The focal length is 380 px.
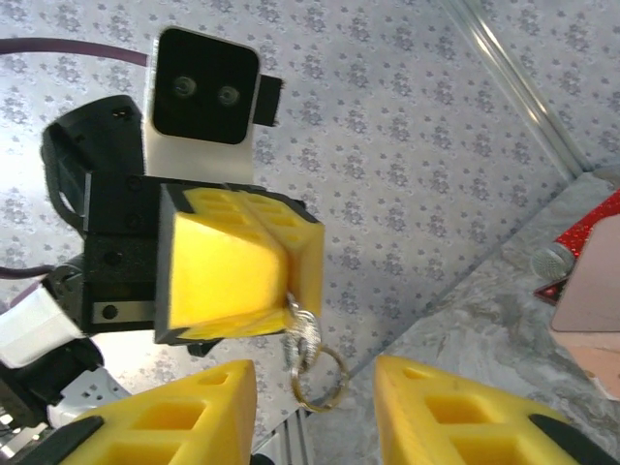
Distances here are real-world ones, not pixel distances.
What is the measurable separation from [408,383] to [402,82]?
0.71 meters

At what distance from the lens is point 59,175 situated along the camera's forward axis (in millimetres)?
199

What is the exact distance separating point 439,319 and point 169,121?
0.60m

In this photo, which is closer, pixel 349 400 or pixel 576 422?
pixel 576 422

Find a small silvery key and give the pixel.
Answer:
(304,331)

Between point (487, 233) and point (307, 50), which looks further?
point (487, 233)

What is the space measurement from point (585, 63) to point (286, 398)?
761mm

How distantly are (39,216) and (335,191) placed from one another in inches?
20.38

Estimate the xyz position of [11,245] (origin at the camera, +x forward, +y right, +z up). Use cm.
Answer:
(64.1, -51.5, -2.3)

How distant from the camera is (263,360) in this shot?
0.70m

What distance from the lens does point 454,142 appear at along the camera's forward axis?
71.9 centimetres

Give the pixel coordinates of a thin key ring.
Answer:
(321, 384)

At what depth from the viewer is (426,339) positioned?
61.8cm

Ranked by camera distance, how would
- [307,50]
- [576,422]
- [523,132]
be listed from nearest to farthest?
[576,422]
[307,50]
[523,132]

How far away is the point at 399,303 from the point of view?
2.374ft

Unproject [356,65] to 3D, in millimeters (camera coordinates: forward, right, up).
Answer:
(690, 81, 305)

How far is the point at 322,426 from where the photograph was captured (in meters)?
0.62

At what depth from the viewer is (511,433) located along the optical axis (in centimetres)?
5.8

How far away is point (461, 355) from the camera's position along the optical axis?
20.79 inches
